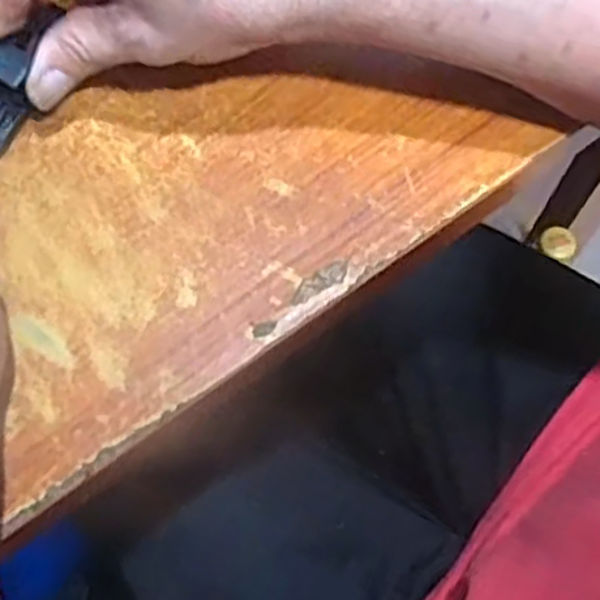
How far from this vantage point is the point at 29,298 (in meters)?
0.304

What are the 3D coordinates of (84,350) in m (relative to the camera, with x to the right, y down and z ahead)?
(-0.079, 0.018, 0.297)

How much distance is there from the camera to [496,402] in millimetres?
474

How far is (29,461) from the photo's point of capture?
28.2 centimetres

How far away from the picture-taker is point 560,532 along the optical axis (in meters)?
0.335

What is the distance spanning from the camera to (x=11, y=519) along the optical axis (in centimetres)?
27.6

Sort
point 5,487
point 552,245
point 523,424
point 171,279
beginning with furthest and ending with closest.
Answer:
1. point 552,245
2. point 523,424
3. point 171,279
4. point 5,487

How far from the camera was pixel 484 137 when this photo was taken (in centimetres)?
32.6

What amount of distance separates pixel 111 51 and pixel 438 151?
12.8cm

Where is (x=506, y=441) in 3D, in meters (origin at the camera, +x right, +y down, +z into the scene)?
(0.116, 0.080, 0.470)

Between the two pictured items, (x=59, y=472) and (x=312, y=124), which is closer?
(x=59, y=472)

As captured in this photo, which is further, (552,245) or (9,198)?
(552,245)

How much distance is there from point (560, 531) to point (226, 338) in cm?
15.9

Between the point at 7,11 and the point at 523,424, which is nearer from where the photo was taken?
the point at 7,11

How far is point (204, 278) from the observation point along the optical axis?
1.005ft

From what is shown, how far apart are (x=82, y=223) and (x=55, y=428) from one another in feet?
0.261

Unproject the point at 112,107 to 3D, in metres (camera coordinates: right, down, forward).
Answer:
(-0.076, -0.078, 0.333)

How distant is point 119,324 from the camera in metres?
0.300

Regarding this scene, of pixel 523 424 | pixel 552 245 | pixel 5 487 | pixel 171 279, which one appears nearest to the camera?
pixel 5 487

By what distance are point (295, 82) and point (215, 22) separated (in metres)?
0.063

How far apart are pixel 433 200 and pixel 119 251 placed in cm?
12.1

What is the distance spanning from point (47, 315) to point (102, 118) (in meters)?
0.085

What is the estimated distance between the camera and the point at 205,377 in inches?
11.54
